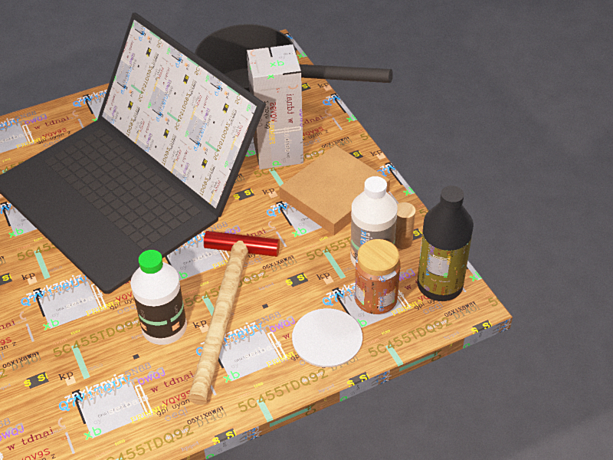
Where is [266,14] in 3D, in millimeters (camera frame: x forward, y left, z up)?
(3414, 141, 756)

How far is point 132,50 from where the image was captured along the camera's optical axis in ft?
5.163

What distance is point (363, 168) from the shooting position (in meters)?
1.529

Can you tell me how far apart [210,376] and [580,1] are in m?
2.609

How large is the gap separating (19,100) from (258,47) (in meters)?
1.653

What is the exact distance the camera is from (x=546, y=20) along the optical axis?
336.3cm

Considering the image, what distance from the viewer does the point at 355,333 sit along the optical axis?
134.4 centimetres

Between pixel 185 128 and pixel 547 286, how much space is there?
4.540 feet

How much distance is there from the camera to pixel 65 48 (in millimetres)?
3301

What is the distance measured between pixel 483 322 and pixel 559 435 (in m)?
1.046

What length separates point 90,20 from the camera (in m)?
3.407

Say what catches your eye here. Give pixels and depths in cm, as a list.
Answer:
- cylinder (404,225): 141.2 cm
- box (329,188): 149.9 cm

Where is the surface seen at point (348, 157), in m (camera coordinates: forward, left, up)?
(1.546, -0.066, 0.115)

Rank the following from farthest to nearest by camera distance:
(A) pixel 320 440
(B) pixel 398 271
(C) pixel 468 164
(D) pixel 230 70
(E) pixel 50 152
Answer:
(C) pixel 468 164, (A) pixel 320 440, (D) pixel 230 70, (E) pixel 50 152, (B) pixel 398 271

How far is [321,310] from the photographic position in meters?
1.371

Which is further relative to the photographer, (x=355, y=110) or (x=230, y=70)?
(x=355, y=110)

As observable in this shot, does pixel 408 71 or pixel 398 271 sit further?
pixel 408 71

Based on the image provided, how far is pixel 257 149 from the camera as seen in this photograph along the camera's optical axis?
1559 mm
